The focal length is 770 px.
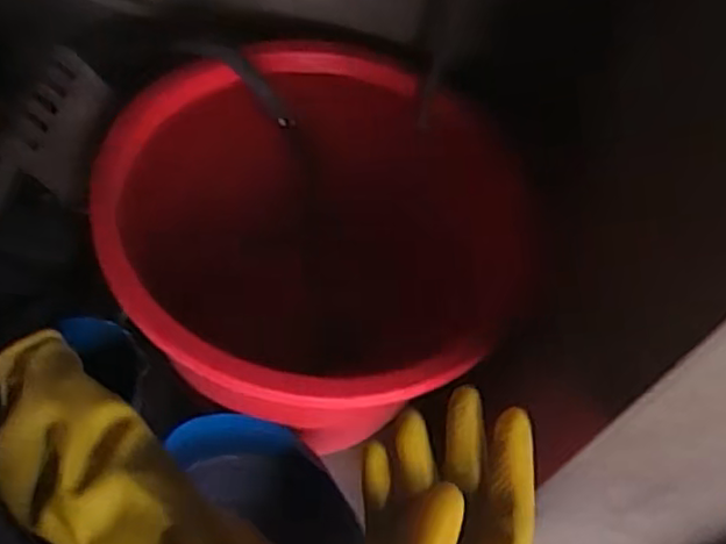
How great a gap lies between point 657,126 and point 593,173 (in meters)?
0.125

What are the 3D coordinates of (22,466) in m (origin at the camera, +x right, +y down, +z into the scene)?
(-0.165, 0.094, 0.370)

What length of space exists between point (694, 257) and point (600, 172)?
0.202 meters

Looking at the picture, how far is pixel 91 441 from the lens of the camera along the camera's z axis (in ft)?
1.238

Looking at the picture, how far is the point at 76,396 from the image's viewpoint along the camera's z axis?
0.381 meters

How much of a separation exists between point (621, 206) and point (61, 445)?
3.558ft

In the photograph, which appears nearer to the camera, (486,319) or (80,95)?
(80,95)

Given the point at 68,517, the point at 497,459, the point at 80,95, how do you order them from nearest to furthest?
1. the point at 497,459
2. the point at 68,517
3. the point at 80,95

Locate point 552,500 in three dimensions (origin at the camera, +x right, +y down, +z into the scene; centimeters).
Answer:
(19.8, 24.0, 80.5)

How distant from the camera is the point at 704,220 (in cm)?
121.1

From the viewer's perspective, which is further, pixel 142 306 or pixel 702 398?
pixel 142 306

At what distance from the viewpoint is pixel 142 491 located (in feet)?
1.204

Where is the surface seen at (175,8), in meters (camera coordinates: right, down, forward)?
(-0.354, -0.496, 1.441)

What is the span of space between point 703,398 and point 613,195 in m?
0.739

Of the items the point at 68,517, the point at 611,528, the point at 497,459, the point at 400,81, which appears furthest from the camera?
the point at 400,81

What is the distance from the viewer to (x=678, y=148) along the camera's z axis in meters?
1.211

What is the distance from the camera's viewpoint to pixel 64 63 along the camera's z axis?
121.5 centimetres

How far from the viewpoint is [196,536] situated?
36.0 centimetres

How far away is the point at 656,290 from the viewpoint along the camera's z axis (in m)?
1.274

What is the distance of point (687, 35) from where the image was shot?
3.699ft

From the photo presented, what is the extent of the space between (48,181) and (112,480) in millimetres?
856

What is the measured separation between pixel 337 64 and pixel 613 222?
541 mm

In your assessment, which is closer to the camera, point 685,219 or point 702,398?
point 702,398
